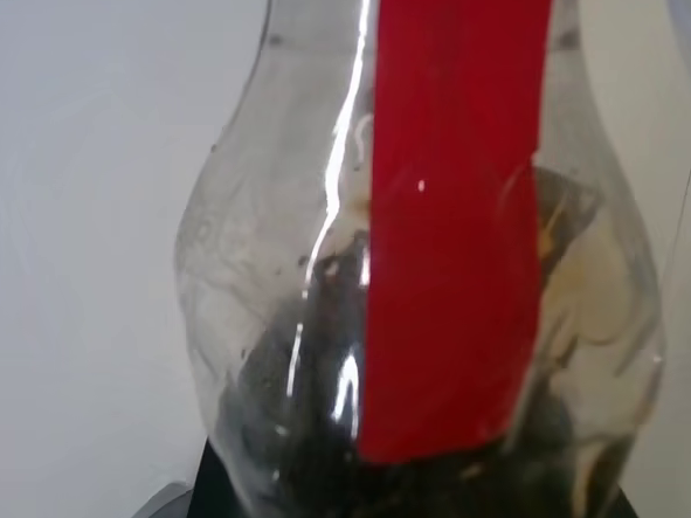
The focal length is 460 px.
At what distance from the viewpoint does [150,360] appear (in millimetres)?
442

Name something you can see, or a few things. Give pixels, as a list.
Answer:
- red label strip (457, 209)

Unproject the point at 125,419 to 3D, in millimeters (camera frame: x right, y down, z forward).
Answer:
(-222, 162, 457)

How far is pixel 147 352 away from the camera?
0.437m

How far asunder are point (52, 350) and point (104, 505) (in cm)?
16.4

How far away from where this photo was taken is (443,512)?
6.8 cm

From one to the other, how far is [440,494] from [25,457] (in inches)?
19.02

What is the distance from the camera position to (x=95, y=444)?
0.443m

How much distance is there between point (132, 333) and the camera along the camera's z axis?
1.394 feet

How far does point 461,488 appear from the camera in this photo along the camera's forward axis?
7.1cm

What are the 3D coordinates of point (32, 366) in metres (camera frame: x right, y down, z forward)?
(-0.291, 0.100, 0.416)

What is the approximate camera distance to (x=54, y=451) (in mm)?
424

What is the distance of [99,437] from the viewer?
0.445 metres

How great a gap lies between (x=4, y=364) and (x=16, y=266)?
0.093 meters

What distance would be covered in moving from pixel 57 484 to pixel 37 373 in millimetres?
108
